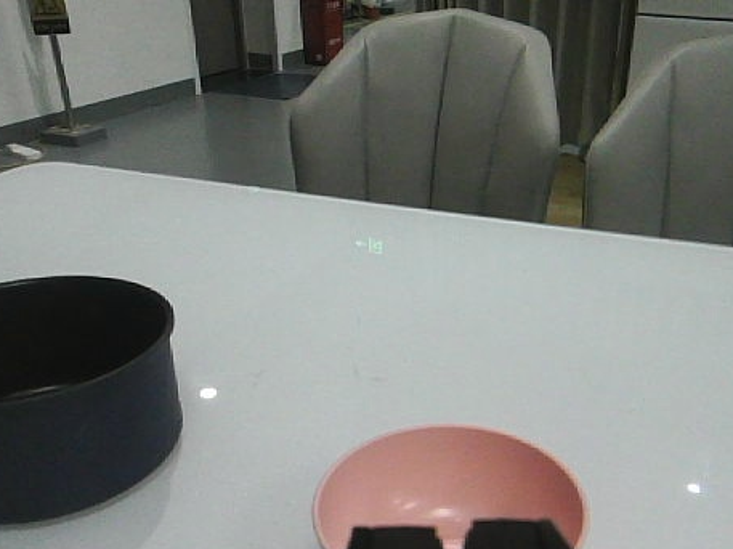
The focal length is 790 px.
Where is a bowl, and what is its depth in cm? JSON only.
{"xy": [441, 477], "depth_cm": 44.0}
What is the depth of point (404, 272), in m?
0.784
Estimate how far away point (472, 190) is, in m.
1.374
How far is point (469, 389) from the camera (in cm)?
59.1
